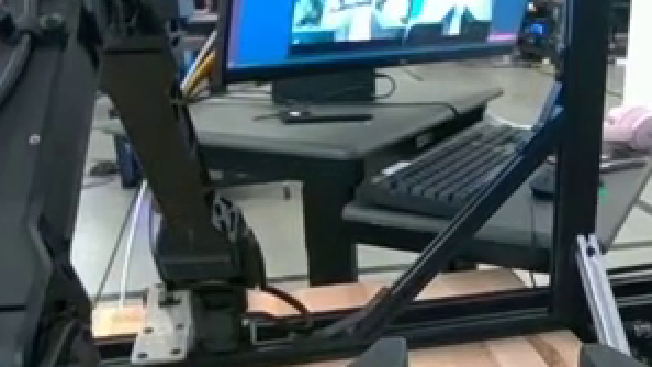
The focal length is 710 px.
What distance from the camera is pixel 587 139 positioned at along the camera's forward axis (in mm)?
659

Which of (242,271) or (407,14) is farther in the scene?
(407,14)

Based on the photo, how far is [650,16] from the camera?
11.877ft

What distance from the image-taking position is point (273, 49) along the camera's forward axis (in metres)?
0.97

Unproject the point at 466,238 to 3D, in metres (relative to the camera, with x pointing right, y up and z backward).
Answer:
(0.143, -0.055, -0.706)

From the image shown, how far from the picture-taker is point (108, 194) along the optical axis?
158.64 inches

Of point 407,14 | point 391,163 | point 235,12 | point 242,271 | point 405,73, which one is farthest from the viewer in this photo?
point 405,73

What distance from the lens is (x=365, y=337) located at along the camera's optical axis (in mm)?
708

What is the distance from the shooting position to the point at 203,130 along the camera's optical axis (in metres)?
1.07

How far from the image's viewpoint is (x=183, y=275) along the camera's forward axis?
67.6cm

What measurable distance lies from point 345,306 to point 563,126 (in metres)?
0.31

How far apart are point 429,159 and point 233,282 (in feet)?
1.46

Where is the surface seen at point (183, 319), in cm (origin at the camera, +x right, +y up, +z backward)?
(-14.4, -14.1, -74.9)

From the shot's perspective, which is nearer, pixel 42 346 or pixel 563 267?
pixel 42 346

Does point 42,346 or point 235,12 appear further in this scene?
point 235,12

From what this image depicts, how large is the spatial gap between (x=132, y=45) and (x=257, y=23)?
0.48 m

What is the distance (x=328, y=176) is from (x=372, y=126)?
0.491 feet

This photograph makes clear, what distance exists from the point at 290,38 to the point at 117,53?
524mm

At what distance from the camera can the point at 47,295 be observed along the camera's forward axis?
0.985 ft

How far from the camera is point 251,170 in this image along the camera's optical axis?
1.01 meters

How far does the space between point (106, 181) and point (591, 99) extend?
152.98 inches

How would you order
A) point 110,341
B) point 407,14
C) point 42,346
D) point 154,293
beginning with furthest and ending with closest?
point 407,14, point 154,293, point 110,341, point 42,346

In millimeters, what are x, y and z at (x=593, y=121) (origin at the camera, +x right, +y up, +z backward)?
(255, 59, -655)
